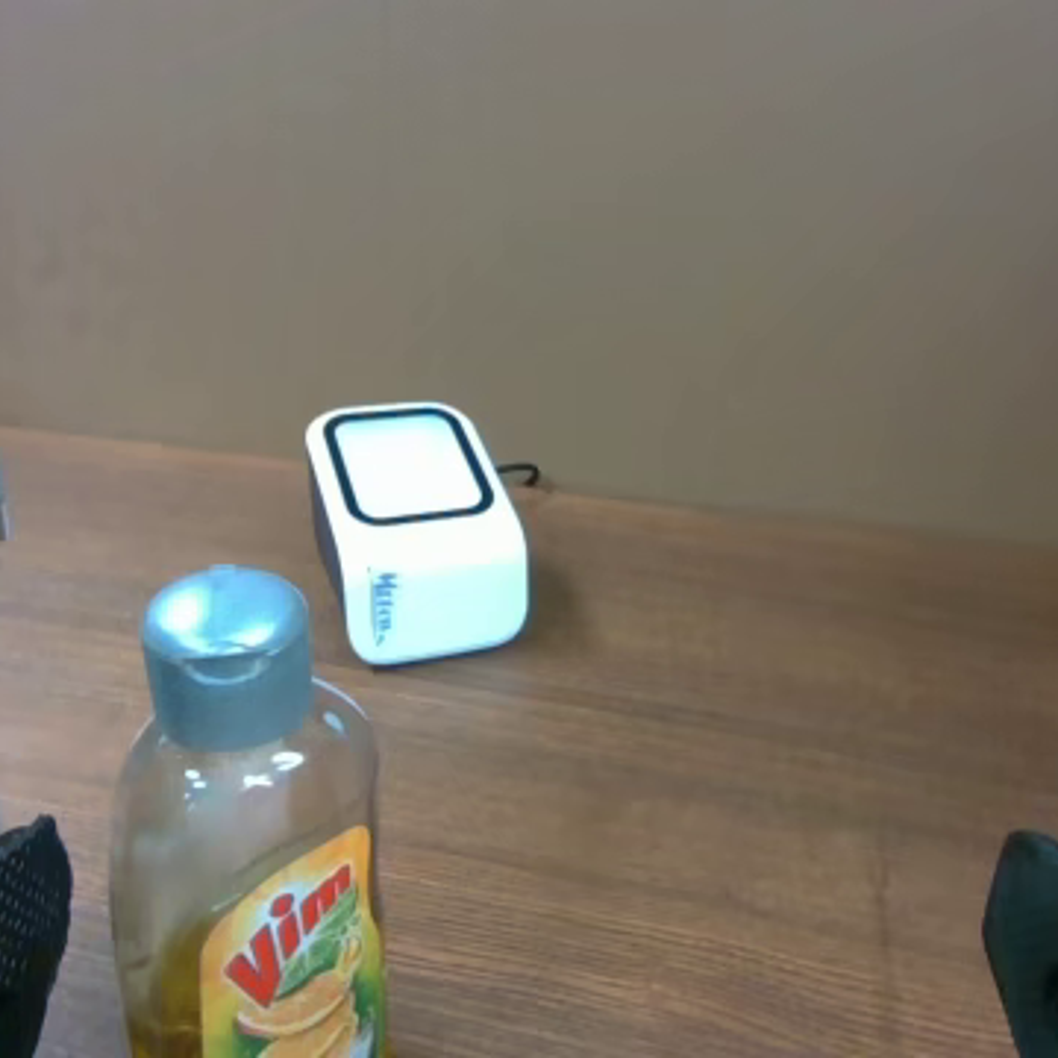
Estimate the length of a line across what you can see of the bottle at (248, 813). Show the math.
True size ≈ 5.3 cm
Opposite edges: (116, 818), (375, 810)
Size in the image = √((375 − 116)² + (818 − 810)²) = 259 px
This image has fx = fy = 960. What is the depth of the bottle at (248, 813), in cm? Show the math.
Depth = focal length × true size / size in the image = 960 × 5.3 / 259 = 19.6 cm
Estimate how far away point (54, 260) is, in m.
0.639
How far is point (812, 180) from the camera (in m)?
0.530
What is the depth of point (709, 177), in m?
0.540
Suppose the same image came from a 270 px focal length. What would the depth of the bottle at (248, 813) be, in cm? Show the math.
Depth = focal length × true size / size in the image = 270 × 5.3 / 259 = 5.5 cm
